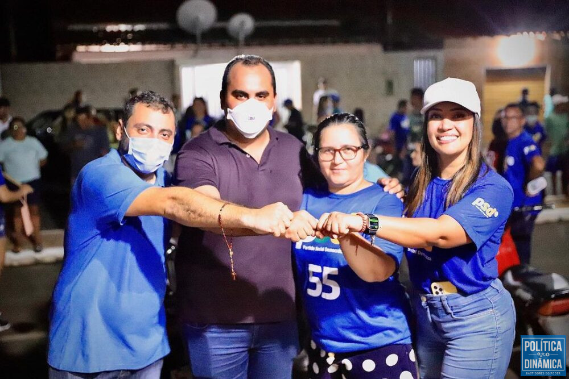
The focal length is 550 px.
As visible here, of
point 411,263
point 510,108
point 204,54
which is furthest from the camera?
point 204,54

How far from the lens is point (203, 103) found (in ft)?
32.5

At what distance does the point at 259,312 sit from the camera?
2.60m

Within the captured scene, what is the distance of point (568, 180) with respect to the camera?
11.3 metres

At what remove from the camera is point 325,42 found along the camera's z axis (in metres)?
17.1

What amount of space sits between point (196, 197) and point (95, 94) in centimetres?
1420

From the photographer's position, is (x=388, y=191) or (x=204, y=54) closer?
(x=388, y=191)

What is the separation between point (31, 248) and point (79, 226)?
23.3 ft

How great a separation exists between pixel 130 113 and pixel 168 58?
46.1ft

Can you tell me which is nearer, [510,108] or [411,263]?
[411,263]

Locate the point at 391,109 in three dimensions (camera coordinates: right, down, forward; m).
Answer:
(3.27, -2.43, 16.78)

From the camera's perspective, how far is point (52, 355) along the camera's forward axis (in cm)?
228

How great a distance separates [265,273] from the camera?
262cm

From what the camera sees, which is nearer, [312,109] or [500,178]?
[500,178]

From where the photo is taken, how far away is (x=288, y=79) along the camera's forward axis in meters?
16.5

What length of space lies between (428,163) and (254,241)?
912 millimetres

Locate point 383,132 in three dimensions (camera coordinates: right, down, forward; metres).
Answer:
(2.29, -1.32, 12.71)

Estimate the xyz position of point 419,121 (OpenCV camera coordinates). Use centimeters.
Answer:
(254, -128, 1039)

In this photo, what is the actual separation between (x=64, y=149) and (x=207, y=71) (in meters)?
7.11

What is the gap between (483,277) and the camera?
241 cm

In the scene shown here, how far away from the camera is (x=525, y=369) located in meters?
3.75

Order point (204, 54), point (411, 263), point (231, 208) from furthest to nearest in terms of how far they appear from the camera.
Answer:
point (204, 54) → point (411, 263) → point (231, 208)

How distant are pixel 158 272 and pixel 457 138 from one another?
145cm
